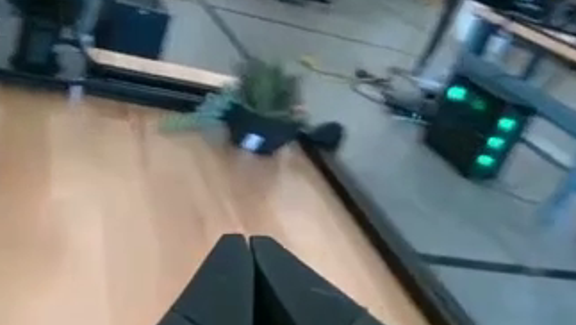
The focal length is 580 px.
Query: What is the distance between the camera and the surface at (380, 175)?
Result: 126.1 in.
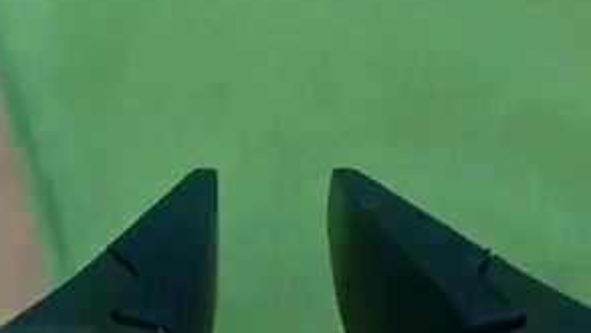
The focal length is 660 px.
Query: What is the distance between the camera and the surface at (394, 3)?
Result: 6.3 in.
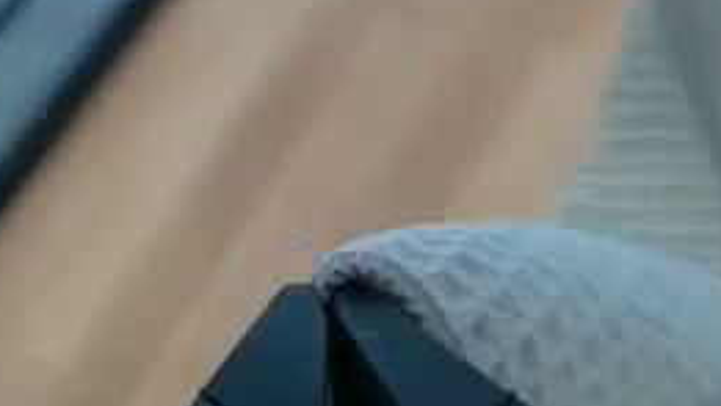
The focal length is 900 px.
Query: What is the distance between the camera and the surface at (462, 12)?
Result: 20.3 in.
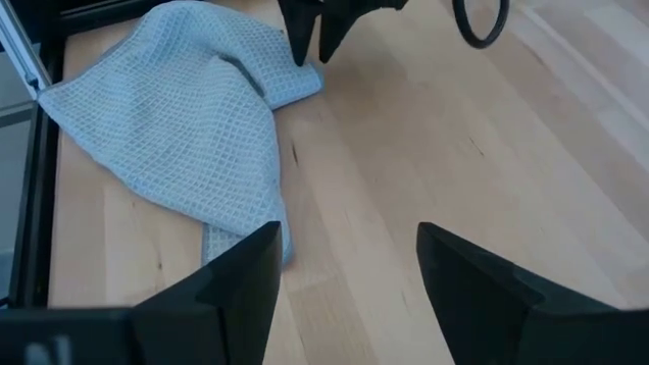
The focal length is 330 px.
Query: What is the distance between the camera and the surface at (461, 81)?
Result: 14.0 in.
